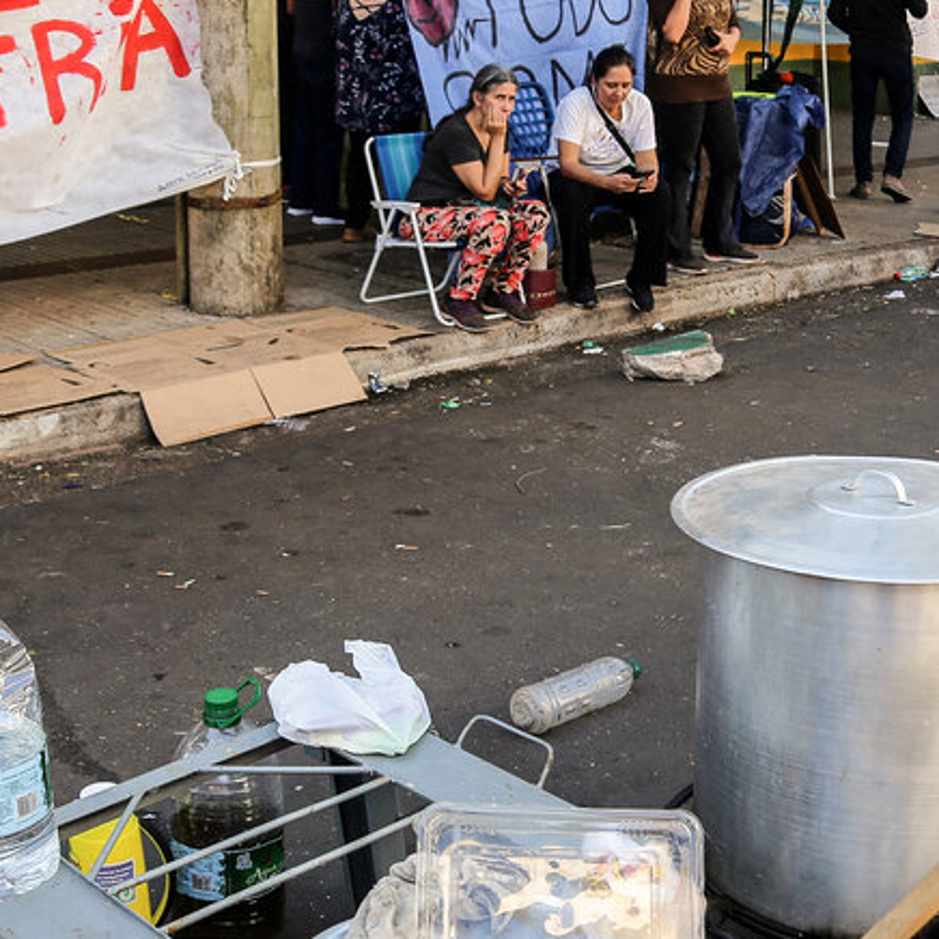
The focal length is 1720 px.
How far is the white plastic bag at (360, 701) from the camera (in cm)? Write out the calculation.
Opposite edges: (266, 698), (425, 698)
Physical size ≈ 30.0 cm
Apparent size = 425 - 266 = 159 px
Distance = focal length × physical size / apparent size = 1720 × 30.0 / 159 = 324.5 cm
